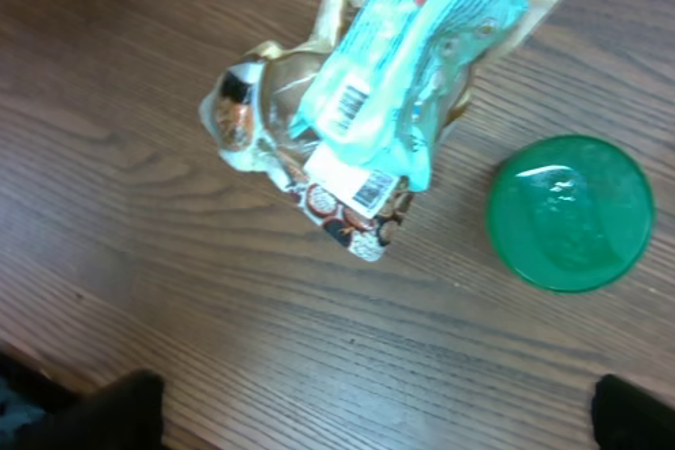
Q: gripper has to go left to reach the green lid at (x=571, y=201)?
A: no
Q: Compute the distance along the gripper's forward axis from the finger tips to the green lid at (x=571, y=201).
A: 9.5 cm
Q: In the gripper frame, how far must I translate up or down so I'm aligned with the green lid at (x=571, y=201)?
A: 0.9 cm up
